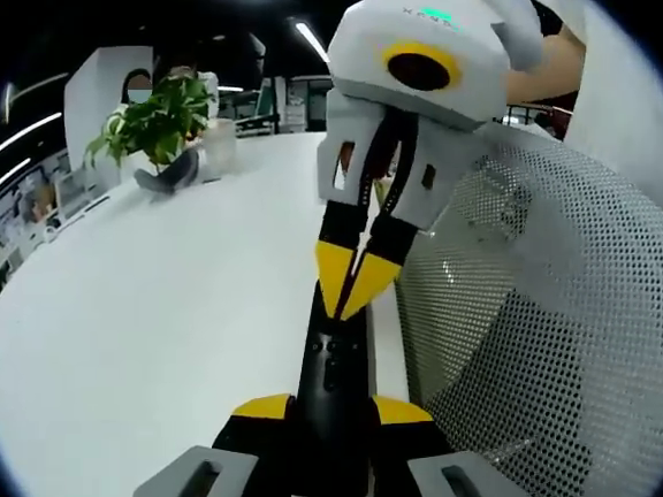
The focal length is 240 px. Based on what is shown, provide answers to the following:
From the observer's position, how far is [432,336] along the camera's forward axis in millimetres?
171

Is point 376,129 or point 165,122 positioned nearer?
point 376,129

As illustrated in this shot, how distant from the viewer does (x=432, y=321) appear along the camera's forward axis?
17.9cm

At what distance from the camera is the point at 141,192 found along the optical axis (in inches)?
21.45

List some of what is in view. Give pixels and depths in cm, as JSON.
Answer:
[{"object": "green potted plant", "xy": [158, 123], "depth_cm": 41.1}, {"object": "slim black remote control", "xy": [334, 381], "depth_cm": 10.1}, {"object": "broad white counter", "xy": [150, 325], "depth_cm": 15.8}]

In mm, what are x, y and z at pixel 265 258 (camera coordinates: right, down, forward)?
(-66, 9, 237)

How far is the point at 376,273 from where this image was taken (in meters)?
0.123

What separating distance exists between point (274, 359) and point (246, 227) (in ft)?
0.646

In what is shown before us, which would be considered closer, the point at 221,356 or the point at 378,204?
the point at 221,356

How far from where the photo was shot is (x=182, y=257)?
0.245 m

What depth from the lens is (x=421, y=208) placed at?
0.114 m

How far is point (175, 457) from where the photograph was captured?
0.076 metres

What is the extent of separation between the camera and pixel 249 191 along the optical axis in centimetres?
42.0

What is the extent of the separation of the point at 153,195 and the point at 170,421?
23.22 inches

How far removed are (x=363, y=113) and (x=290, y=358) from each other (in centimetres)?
14.7

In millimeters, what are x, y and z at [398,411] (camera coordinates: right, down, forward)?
(27, 64, 78)

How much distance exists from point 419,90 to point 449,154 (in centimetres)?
3.9

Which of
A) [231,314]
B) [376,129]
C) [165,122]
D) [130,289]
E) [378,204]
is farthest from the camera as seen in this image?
[165,122]
